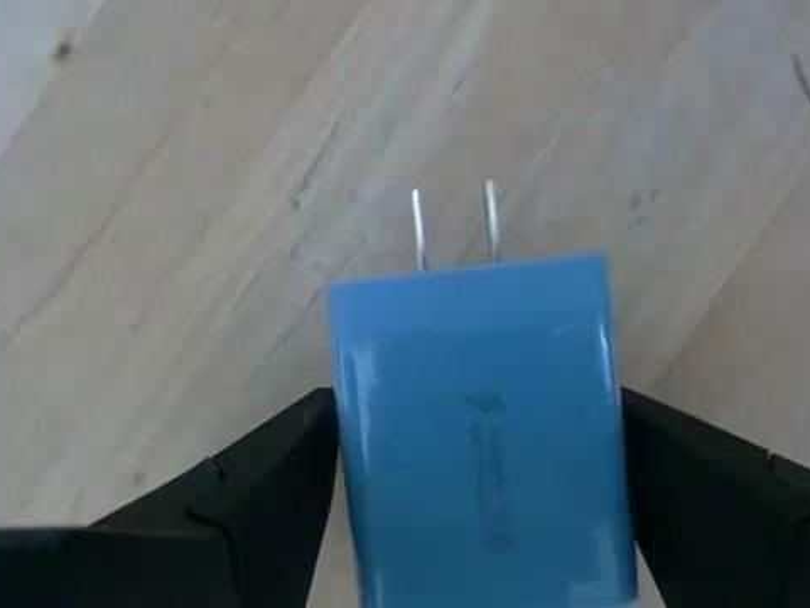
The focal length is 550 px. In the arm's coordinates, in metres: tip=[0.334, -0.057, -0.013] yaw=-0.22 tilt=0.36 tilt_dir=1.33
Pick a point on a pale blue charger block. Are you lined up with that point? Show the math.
Pale blue charger block: pixel (478, 424)
Spot straight below the gripper: (466, 404)
Gap right in the picture: about 0.000 m
Gap up in the picture: about 0.001 m
Picture right, in the arm's axes = (cos(yaw), sin(yaw)) = (cos(-0.22), sin(-0.22)) = (0.976, -0.218)
Picture up, in the arm's axes = (-sin(yaw), cos(yaw)) = (0.218, 0.976)
Move = gap right * picture right + gap up * picture up = 0.000 * (0.976, -0.218) + 0.001 * (0.218, 0.976) = (0.000, 0.001) m
New position = tip + move = (0.334, -0.057) + (0.000, 0.001) = (0.334, -0.056) m
Length of the move = sqrt(0.000^2 + 0.001^2) = 0.001 m
Lined up (within 0.02 m)? 0.001 < 0.02, so yes
